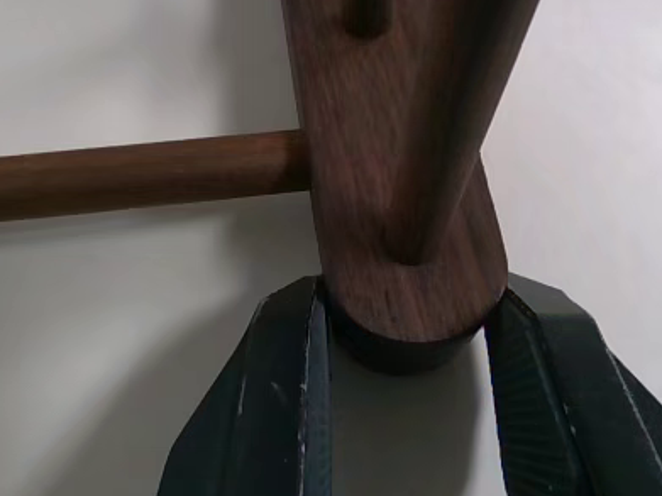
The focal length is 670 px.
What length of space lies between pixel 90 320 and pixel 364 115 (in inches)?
2.11

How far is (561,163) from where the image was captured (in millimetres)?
125

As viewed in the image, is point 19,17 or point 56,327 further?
point 19,17

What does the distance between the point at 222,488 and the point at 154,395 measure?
4.4 centimetres

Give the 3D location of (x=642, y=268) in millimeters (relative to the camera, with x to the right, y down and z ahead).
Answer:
(55, 4, 117)

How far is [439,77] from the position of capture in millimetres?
61

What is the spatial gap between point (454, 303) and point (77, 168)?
0.065m

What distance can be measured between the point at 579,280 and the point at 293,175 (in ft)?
0.172

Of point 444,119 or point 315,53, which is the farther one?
point 315,53

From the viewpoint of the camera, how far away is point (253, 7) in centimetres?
13.7

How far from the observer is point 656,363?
0.109 meters

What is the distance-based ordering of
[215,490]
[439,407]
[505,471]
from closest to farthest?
[215,490] < [505,471] < [439,407]

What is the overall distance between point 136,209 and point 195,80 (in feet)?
0.096

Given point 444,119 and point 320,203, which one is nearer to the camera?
point 444,119

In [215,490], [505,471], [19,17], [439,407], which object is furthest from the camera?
[19,17]

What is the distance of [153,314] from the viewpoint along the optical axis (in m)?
0.107

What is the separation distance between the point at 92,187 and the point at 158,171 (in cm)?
1.1

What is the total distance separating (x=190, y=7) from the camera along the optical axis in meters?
0.135

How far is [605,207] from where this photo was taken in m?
0.122

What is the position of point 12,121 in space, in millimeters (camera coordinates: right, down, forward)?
(-56, -22, 118)

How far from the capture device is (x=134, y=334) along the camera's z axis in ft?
0.346

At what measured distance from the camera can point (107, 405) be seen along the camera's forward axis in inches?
3.97

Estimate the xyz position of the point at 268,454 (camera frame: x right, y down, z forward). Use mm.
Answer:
(-6, 20, 64)
